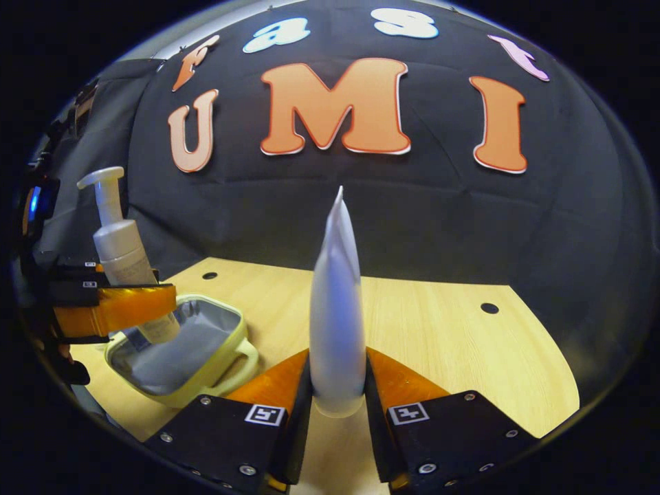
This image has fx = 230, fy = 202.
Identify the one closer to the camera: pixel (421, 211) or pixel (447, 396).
pixel (447, 396)

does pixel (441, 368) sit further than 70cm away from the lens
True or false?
false

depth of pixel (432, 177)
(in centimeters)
around 44.2cm

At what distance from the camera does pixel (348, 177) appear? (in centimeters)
around 49.8cm

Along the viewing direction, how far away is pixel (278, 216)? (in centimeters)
around 60.8cm

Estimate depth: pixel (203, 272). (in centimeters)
around 68.9cm

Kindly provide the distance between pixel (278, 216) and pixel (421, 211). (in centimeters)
around 38.3cm

